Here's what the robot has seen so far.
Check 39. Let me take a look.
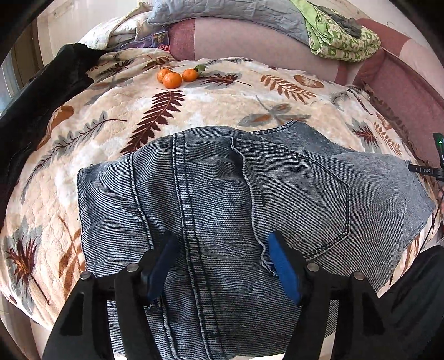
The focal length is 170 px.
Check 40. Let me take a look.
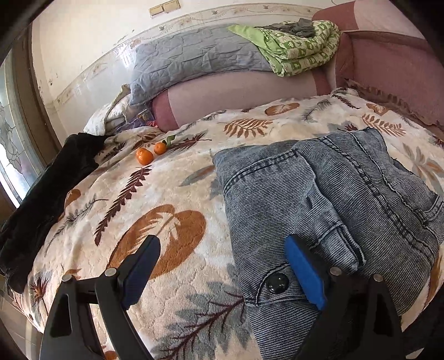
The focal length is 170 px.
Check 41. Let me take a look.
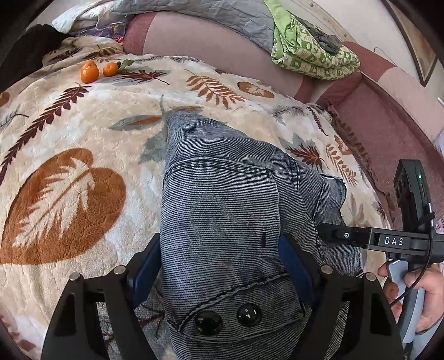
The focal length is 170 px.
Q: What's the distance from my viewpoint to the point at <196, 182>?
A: 0.105 m.
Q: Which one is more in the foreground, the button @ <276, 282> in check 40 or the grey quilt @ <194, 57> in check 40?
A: The button.
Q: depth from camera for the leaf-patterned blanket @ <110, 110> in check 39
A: 0.216 m.
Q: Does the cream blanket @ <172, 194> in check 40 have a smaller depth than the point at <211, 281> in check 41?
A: No.
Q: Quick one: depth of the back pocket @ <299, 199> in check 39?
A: 0.138 m.
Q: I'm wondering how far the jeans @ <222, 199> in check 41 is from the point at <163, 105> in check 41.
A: 0.198 m.
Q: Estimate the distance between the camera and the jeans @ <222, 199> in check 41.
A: 0.104 m.
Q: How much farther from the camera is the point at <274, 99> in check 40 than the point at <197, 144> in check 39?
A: 0.457 m.
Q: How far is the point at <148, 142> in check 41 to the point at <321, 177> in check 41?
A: 0.199 m.
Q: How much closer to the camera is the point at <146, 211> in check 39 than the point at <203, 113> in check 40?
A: 0.507 m.
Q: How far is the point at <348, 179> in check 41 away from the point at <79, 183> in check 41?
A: 0.506 m.
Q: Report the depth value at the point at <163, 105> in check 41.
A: 0.222 m.
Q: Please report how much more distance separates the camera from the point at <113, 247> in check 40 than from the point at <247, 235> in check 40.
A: 0.062 m.
